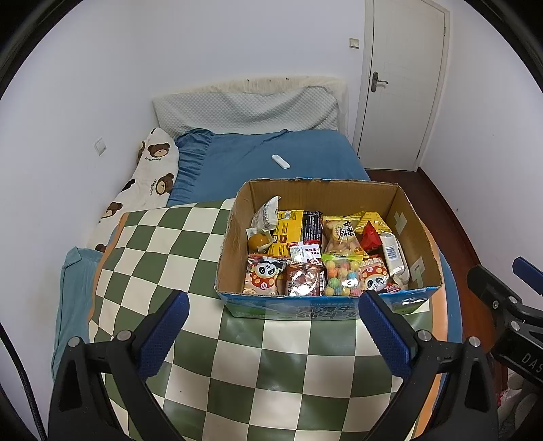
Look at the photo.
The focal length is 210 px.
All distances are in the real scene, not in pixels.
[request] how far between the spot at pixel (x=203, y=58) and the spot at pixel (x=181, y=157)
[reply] 75.9 centimetres
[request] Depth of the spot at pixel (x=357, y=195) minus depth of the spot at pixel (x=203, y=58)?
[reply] -64.1 centimetres
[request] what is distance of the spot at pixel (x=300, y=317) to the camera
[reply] 29.8 centimetres
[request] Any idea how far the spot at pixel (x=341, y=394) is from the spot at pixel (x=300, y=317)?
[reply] 15.3 centimetres
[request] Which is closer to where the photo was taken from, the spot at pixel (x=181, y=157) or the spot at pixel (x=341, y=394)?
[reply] the spot at pixel (x=341, y=394)
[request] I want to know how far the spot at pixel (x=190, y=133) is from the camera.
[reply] 140.9 centimetres
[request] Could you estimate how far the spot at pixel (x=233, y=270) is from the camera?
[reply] 32.5 centimetres
